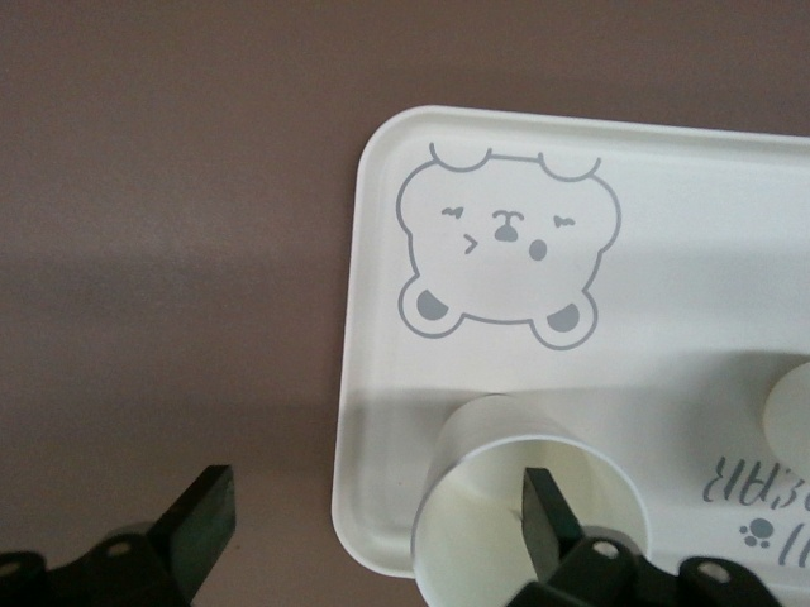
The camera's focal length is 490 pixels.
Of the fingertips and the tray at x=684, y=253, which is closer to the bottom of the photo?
the fingertips
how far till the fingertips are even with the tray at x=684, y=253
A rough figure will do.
~7cm
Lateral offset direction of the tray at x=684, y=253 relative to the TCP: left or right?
right
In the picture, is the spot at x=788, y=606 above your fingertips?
no
